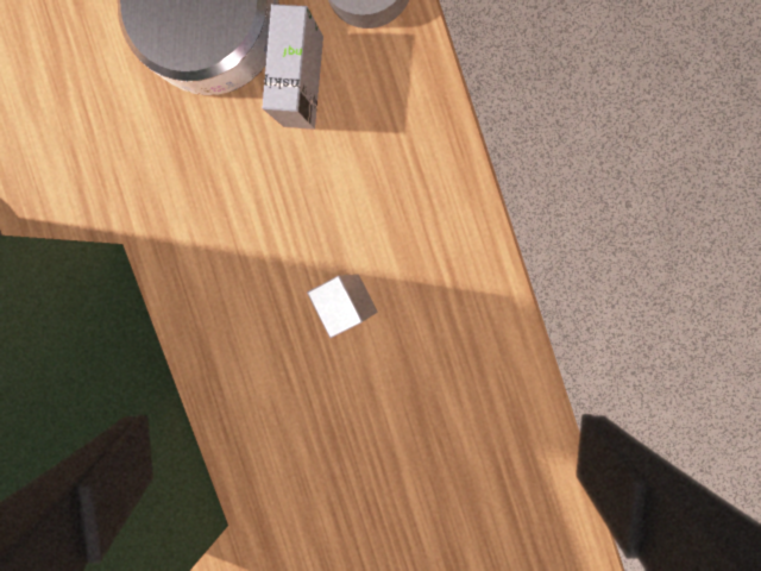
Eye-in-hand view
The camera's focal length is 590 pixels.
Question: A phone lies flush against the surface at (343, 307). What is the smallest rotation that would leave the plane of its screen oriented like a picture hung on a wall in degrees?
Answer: 90 degrees

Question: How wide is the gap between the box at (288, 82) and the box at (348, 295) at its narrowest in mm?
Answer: 88 millimeters

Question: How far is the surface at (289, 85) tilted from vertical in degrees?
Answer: 90 degrees

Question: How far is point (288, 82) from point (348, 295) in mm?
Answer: 117 millimeters

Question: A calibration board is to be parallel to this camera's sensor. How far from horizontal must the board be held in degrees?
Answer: 7 degrees

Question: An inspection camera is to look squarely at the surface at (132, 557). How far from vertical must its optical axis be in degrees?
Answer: 90 degrees

